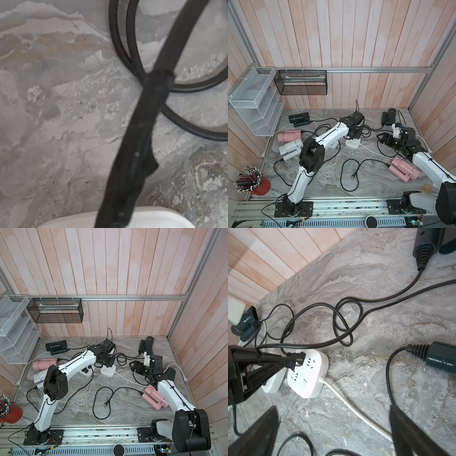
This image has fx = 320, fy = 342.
> quick q: the spot at 6,80 farther from cam than the spot at 129,141? (Y/N)
Y.
> The spot at 6,80 and the spot at 129,141: distance?
13 centimetres.
> What depth does the camera see the spot at 217,198 at?
17 centimetres.
> Does the spot at 68,148 appear closer to the camera than the spot at 117,186 in this picture? (Y/N)
N.
> I'd like the distance from the camera to the spot at 217,173.
18 centimetres.
> the depth at the spot at 82,6?
19 centimetres.
